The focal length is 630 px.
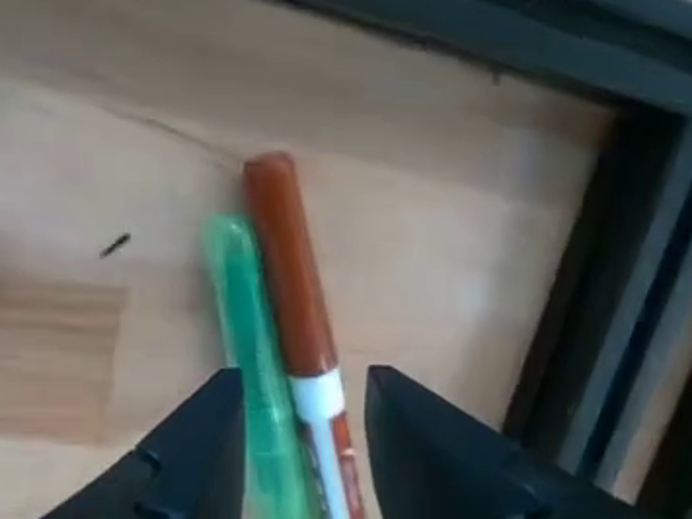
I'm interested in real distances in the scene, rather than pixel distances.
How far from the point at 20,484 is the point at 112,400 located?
2.8cm

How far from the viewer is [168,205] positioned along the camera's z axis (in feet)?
0.413

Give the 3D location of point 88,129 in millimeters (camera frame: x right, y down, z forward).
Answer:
(-49, -25, 116)

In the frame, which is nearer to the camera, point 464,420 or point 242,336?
point 464,420

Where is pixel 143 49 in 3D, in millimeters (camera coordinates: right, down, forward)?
(-39, -40, 117)

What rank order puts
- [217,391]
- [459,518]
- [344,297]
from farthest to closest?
[344,297] > [217,391] > [459,518]

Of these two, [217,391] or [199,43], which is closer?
[217,391]

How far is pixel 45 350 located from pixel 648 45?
13.7cm

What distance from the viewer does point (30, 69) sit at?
0.110 metres

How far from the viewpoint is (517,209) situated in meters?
0.161

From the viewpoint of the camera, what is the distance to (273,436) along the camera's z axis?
140mm

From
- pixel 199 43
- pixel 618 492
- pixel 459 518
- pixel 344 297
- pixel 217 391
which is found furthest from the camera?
pixel 618 492

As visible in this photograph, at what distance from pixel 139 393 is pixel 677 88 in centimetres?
13.0

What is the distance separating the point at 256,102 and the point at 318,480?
0.088 meters

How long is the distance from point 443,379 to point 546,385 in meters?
0.027

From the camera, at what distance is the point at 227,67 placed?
12.4 centimetres

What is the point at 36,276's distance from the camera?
4.64 inches

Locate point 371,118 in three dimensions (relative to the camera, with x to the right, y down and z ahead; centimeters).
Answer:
(0.5, -3.0, 14.0)

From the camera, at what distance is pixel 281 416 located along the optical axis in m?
0.140

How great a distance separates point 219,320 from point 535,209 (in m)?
0.082

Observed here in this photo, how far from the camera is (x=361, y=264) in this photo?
0.148 metres

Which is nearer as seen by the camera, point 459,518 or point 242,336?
point 459,518

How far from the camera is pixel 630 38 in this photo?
0.136 meters
